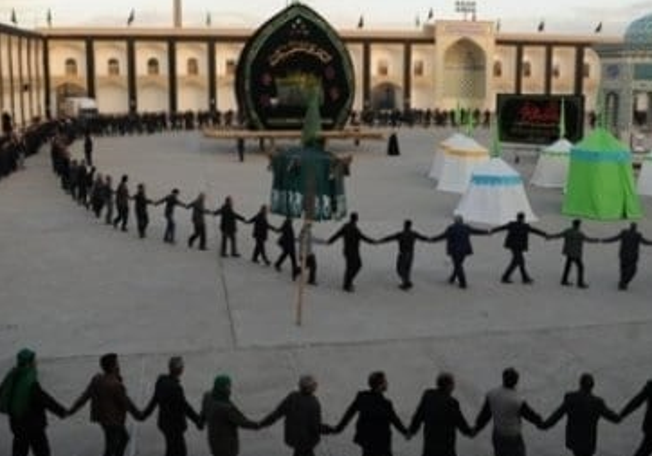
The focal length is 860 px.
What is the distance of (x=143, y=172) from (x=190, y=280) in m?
16.5

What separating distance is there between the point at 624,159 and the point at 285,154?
10.5m

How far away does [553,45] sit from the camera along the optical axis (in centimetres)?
5908

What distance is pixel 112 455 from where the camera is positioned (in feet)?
23.8

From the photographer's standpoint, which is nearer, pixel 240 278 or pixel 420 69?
pixel 240 278

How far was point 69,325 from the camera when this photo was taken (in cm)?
1168

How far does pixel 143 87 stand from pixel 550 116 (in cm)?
3345

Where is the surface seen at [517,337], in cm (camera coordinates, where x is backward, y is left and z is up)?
(-1118, -250, -143)

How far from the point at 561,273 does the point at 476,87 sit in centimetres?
4484

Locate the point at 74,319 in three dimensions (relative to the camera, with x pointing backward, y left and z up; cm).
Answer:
(-1193, 348, -127)

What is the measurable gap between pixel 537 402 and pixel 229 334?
4.16m

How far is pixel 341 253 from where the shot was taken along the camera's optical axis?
16.3 m

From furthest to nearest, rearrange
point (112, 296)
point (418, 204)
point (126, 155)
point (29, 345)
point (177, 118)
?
1. point (177, 118)
2. point (126, 155)
3. point (418, 204)
4. point (112, 296)
5. point (29, 345)

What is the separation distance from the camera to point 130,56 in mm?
53219

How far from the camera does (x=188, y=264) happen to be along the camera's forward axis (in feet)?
50.9

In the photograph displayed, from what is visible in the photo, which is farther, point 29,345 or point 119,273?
point 119,273

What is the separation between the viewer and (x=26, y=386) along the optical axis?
6.94 m

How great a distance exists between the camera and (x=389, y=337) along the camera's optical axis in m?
11.2

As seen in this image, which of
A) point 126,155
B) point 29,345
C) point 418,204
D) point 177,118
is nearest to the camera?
point 29,345

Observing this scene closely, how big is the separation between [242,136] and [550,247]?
64.5ft

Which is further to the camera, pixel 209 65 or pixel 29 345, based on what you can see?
pixel 209 65

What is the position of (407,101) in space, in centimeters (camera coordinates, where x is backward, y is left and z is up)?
(-5604, -539, 830)

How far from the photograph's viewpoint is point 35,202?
22953 mm
